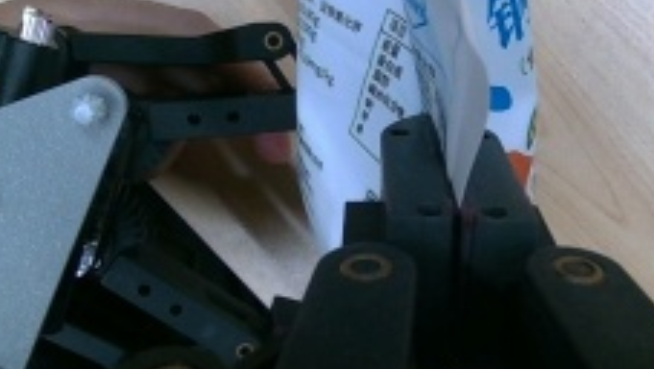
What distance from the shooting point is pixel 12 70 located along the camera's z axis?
0.152 meters

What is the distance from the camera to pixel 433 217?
80 mm

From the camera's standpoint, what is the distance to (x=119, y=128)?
0.138 m

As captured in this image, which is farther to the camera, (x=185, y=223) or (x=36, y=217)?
(x=185, y=223)

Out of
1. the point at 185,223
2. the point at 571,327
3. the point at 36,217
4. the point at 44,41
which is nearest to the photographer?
the point at 571,327

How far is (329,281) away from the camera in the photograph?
0.070 metres

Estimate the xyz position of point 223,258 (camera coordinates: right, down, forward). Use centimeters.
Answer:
(-4.4, 3.1, 27.7)

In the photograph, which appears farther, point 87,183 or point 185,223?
point 185,223

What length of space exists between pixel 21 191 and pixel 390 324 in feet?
0.306

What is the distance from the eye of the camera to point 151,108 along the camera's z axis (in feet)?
0.531

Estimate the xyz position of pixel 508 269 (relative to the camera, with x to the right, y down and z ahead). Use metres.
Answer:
(0.023, 0.011, 0.078)

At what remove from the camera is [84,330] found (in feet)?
0.560

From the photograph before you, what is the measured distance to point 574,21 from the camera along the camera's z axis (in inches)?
9.53

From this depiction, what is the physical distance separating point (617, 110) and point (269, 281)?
6.37 inches

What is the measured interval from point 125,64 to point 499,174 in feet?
0.360

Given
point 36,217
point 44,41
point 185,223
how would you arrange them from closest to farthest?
point 36,217 → point 44,41 → point 185,223

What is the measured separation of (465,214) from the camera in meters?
0.082

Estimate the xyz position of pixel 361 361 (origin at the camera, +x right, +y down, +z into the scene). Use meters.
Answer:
(0.003, 0.016, 0.057)

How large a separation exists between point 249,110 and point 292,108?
0.011 meters

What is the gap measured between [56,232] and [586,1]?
0.209 meters

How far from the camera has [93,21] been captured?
182 millimetres

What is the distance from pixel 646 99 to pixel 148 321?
202 mm
